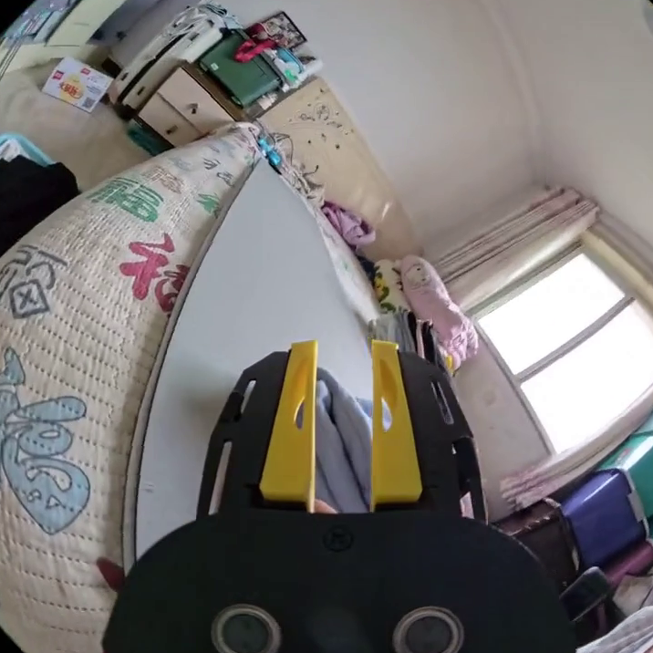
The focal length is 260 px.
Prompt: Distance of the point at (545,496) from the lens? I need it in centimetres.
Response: 92.4 centimeters.

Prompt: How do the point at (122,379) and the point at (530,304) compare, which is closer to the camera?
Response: The point at (122,379).

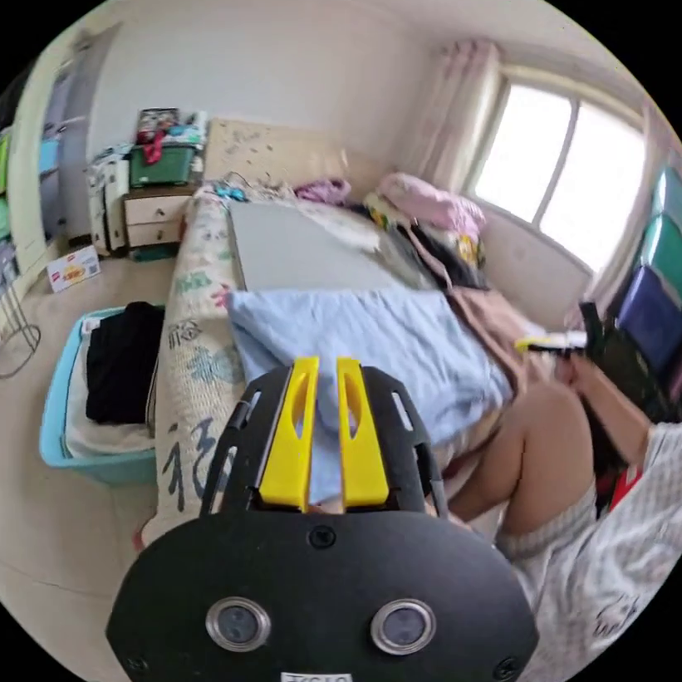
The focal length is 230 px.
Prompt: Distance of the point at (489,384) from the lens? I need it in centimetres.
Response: 51.2 centimeters.

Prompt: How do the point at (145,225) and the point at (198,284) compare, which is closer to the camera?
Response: The point at (198,284).

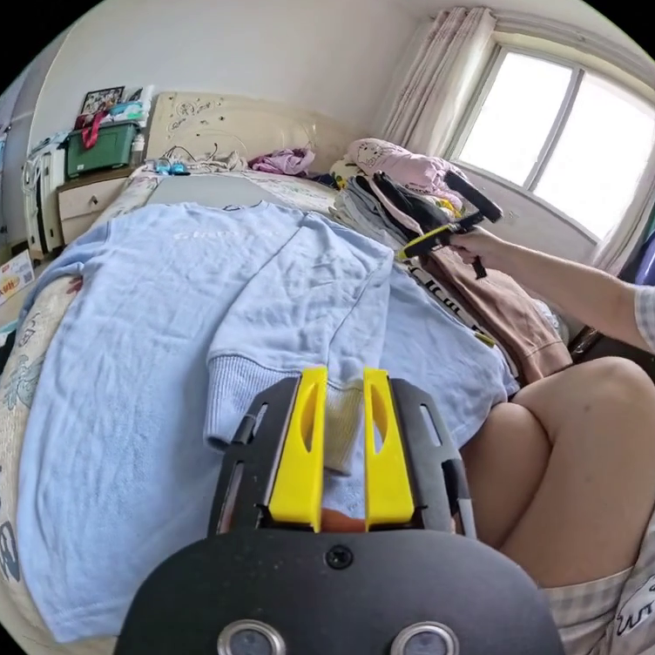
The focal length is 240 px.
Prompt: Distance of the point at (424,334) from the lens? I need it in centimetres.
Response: 32.9 centimeters.

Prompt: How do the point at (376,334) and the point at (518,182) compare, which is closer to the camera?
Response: The point at (376,334).

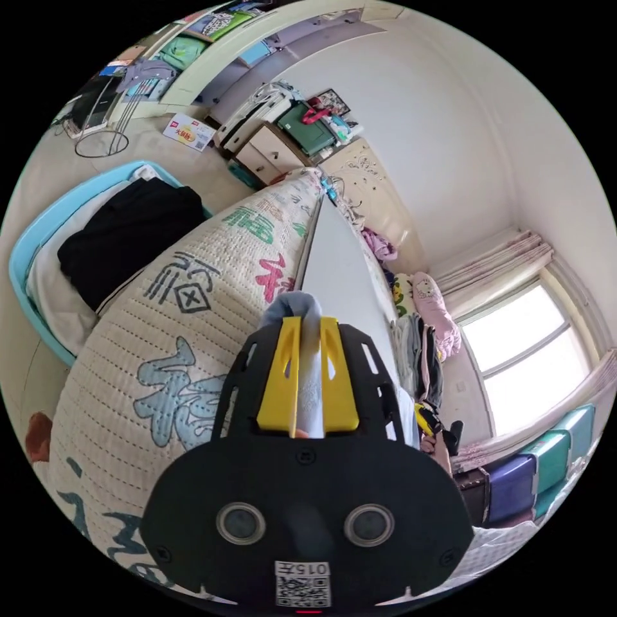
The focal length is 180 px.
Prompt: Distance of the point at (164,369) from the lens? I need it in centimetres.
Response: 10.5 centimeters.

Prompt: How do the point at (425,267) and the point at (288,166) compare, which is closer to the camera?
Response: The point at (288,166).

